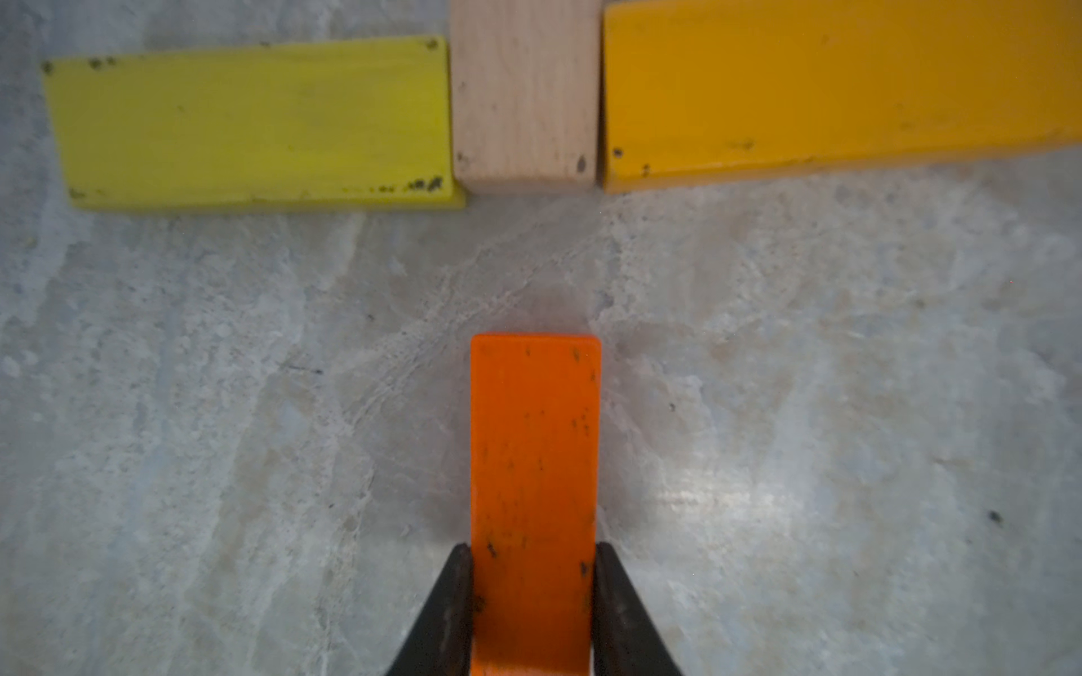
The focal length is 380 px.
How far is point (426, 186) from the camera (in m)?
0.079
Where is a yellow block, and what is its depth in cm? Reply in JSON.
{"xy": [251, 122], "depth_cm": 8.0}
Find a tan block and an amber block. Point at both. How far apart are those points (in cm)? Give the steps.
Tan block: at (523, 92), depth ≈ 7.4 cm
Amber block: at (820, 92), depth ≈ 7.0 cm
Offset across the image ≈ 5.5 cm
Depth offset = 7.4 - 7.0 = 0.4 cm
Straight-line distance = √(offset across the image² + depth offset²) = √(5.5² + 0.4²) = 5.5 cm
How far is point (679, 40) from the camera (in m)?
0.070
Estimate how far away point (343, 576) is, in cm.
11.6
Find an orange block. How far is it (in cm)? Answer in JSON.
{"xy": [533, 468], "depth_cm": 8.3}
